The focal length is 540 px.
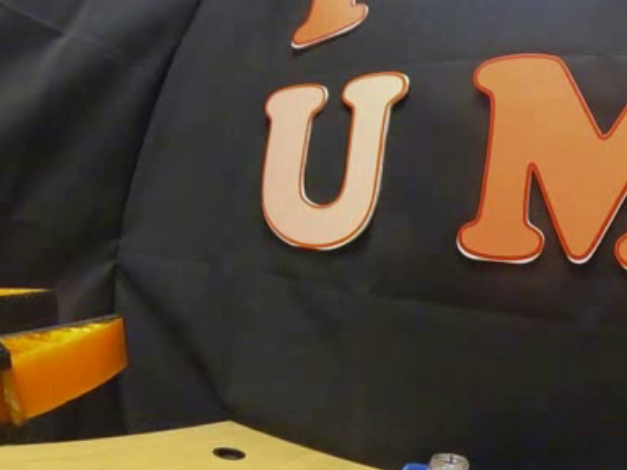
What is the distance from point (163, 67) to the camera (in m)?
1.11

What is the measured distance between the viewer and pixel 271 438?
0.85m

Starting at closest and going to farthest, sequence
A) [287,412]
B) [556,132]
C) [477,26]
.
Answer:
[556,132] < [477,26] < [287,412]

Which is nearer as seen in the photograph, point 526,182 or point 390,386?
point 526,182

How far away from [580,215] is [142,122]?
0.92 metres

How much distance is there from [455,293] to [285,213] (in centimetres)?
32.0

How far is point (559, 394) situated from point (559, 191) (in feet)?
0.91

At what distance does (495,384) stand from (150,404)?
27.84 inches

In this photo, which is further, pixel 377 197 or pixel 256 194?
pixel 256 194

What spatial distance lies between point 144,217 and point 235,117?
302 mm

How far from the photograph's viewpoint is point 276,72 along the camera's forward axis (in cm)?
91.4

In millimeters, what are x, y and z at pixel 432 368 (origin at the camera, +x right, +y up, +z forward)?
(147, -197, 647)

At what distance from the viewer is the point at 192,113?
1042 mm

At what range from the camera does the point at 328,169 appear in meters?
0.79

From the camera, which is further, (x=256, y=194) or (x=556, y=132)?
(x=256, y=194)

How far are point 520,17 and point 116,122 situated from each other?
819 millimetres

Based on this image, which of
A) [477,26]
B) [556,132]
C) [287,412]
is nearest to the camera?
[556,132]

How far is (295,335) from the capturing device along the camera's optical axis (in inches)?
31.76

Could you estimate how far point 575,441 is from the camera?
0.52 meters

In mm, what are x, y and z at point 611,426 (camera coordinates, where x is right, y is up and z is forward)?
(324, -259, 489)

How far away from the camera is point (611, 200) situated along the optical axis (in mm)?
501

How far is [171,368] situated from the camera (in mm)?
955

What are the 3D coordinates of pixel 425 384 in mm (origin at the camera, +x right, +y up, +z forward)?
(139, -224, 653)
